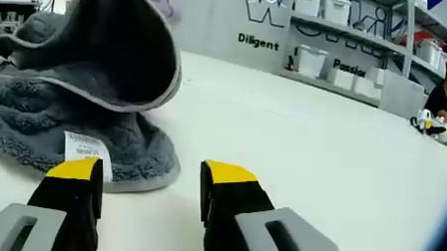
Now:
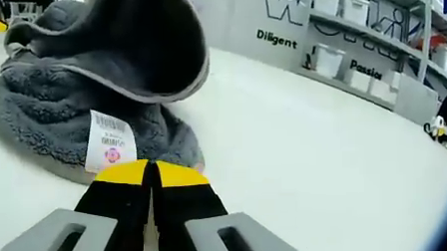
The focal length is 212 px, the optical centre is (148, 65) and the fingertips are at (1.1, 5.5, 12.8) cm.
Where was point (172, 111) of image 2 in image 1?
[148, 118]
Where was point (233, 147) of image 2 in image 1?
[210, 151]
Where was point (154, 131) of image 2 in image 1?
[129, 139]
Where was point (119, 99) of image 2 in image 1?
[95, 109]
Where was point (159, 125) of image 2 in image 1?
[135, 133]
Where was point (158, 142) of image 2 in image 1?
[133, 149]
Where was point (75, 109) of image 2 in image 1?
[54, 119]
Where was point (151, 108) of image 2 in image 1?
[127, 116]
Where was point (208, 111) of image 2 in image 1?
[184, 117]
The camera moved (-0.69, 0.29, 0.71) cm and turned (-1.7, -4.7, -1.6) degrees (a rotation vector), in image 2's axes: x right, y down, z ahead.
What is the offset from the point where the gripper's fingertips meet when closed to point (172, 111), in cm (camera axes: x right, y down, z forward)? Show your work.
Match in image 1: (148, 118)
Lens distortion: small
Without the rotation = (148, 118) rotated by (1.7, 4.7, 1.6) degrees = (164, 112)
Shift in x = 164 - 172 = -8 px, too small to triangulate
Depth ≈ 22.5 cm
Right of the camera = (x - centre x) × depth / focal length = (172 - 148) × 22.5 / 212 = 2.5 cm
Down from the camera = (y - centre y) × depth / focal length = (111 - 65) × 22.5 / 212 = 4.9 cm
From the fingertips = (right, down, depth) - fingertips = (2.5, 4.9, 22.5) - (1.1, 5.5, 12.8) = (1.4, -0.6, 9.7) cm
Between the fingers? no
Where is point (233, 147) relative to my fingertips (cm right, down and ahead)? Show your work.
Match in image 1: (210, 151)
Lens distortion: too large to triangulate
Depth ≈ 16.8 cm
Right of the camera ≈ 7.7 cm
Down from the camera ≈ 7.3 cm
From the fingertips = (right, down, depth) - fingertips = (7.7, 7.3, 16.8) - (1.1, 5.5, 12.8) = (6.6, 1.8, 4.0) cm
Between the fingers? no
